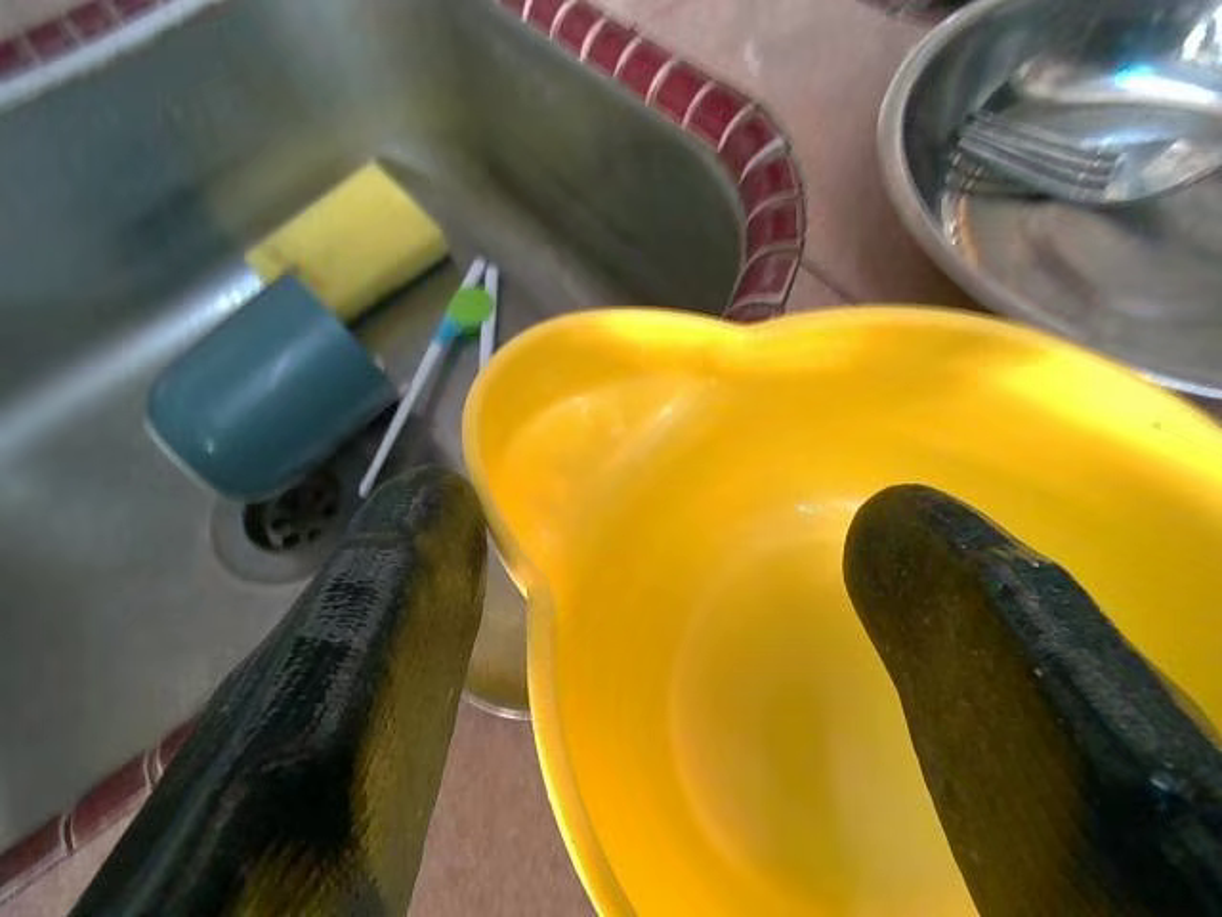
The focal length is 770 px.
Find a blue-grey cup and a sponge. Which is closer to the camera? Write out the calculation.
Blue-grey cup: at (252, 409), depth ≈ 33.4 cm
Sponge: at (363, 239), depth ≈ 42.2 cm
Compare the depths: 33.4 < 42.2
Closer to the camera: blue-grey cup
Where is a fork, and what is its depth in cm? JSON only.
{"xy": [1003, 151], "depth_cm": 20.5}
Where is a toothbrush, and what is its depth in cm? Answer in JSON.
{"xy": [468, 310], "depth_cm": 41.4}
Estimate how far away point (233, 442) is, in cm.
33.5
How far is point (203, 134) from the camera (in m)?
0.376
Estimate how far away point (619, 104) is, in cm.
27.5
